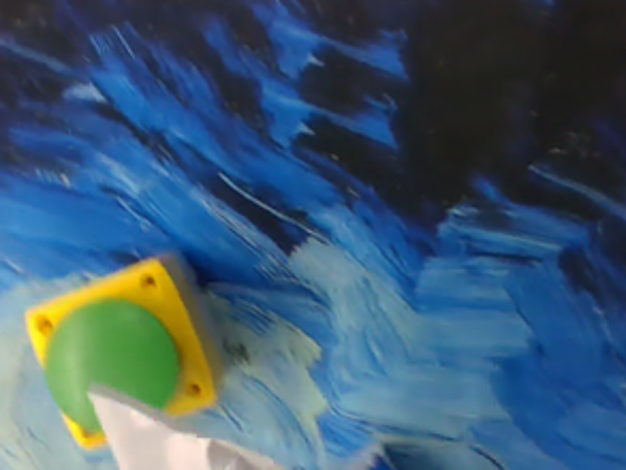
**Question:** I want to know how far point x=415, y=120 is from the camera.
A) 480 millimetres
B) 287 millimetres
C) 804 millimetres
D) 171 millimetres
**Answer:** A

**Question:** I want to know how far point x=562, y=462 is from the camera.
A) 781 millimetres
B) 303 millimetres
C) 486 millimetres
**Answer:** C

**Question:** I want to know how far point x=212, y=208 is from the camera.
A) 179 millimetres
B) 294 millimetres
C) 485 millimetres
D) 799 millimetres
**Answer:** C

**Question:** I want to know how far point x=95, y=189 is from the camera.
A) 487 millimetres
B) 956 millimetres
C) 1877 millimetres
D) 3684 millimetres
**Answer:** A

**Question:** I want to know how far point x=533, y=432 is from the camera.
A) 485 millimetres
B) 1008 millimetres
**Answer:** A

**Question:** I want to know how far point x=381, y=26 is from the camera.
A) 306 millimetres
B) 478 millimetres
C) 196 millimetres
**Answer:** B

